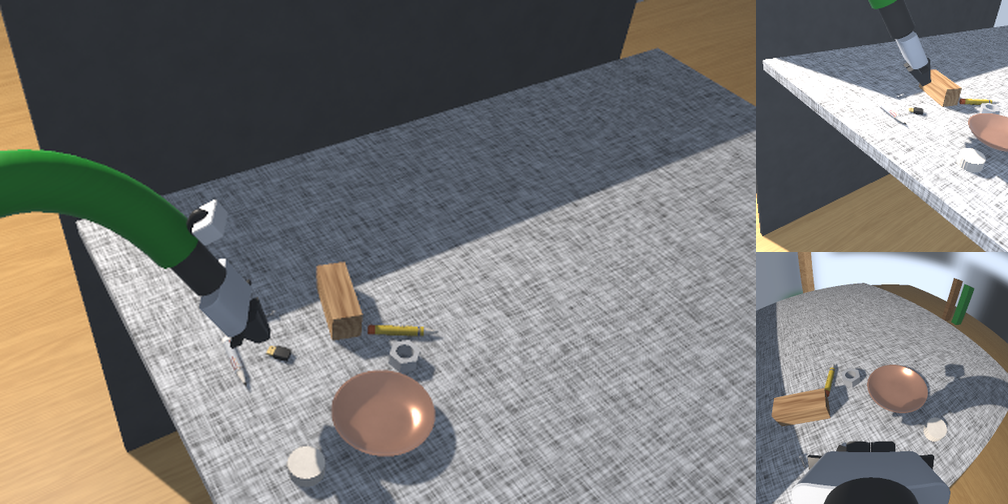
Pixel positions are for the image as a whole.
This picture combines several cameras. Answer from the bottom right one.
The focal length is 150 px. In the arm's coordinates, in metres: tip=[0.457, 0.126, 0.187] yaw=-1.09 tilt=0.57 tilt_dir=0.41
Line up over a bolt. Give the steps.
Bolt: pixel (802, 460)
Spot straight below the gripper: (868, 462)
Offset right in the image ≈ -0.117 m
Offset up in the image ≈ -0.006 m
Image right, in the arm's axes = (cos(yaw), sin(yaw)) = (cos(-1.09), sin(-1.09)) = (0.462, -0.887)
Image up, in the arm's axes = (-sin(yaw), cos(yaw)) = (0.887, 0.462)
Move = offset right × image right + offset up × image up = -0.117 × (0.462, -0.887) + (-0.006) × (0.887, 0.462) = (-0.059, 0.101) m
Target = tip + move = (0.457, 0.126) + (-0.059, 0.101) = (0.398, 0.227) m
Distance to move = √((-0.059)² + 0.101²) = 0.117 m
Lined up before the move (within 0.02 m)? 0.117 ≥ 0.02, so no
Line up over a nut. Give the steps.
Nut: pixel (848, 374)
Spot straight below the gripper: (868, 462)
Offset right in the image ≈ -0.048 m
Offset up in the image ≈ 0.196 m
Image right, in the arm's axes = (cos(yaw), sin(yaw)) = (cos(-1.09), sin(-1.09)) = (0.462, -0.887)
Image up, in the arm's axes = (-sin(yaw), cos(yaw)) = (0.887, 0.462)
Move = offset right × image right + offset up × image up = -0.048 × (0.462, -0.887) + 0.196 × (0.887, 0.462) = (0.152, 0.133) m
Target = tip + move = (0.457, 0.126) + (0.152, 0.133) = (0.609, 0.259) m
Distance to move = √(0.152² + 0.133²) = 0.202 m
Lined up before the move (within 0.02 m)? 0.202 ≥ 0.02, so no
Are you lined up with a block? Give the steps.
Block: pixel (801, 407)
Spot straight below the gripper: (868, 462)
Offset right in the image ≈ -0.122 m
Offset up in the image ≈ 0.080 m
Image right, in the arm's axes = (cos(yaw), sin(yaw)) = (cos(-1.09), sin(-1.09)) = (0.462, -0.887)
Image up, in the arm's axes = (-sin(yaw), cos(yaw)) = (0.887, 0.462)
Move = offset right × image right + offset up × image up = -0.122 × (0.462, -0.887) + 0.080 × (0.887, 0.462) = (0.015, 0.145) m
Target = tip + move = (0.457, 0.126) + (0.015, 0.145) = (0.472, 0.271) m
Distance to move = √(0.015² + 0.145²) = 0.146 m
Lined up (within 0.02 m)? 0.146 ≥ 0.02, so no
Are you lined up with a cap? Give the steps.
Cap: pixel (935, 429)
Spot straight below the gripper: (868, 462)
Offset right in the image ≈ 0.128 m
Offset up in the image ≈ 0.054 m
Image right, in the arm's axes = (cos(yaw), sin(yaw)) = (cos(-1.09), sin(-1.09)) = (0.462, -0.887)
Image up, in the arm's axes = (-sin(yaw), cos(yaw)) = (0.887, 0.462)
Move = offset right × image right + offset up × image up = 0.128 × (0.462, -0.887) + 0.054 × (0.887, 0.462) = (0.107, -0.089) m
Target = tip + move = (0.457, 0.126) + (0.107, -0.089) = (0.564, 0.037) m
Distance to move = √(0.107² + (-0.089)²) = 0.139 m
Lined up (within 0.02 m)? 0.139 ≥ 0.02, so no
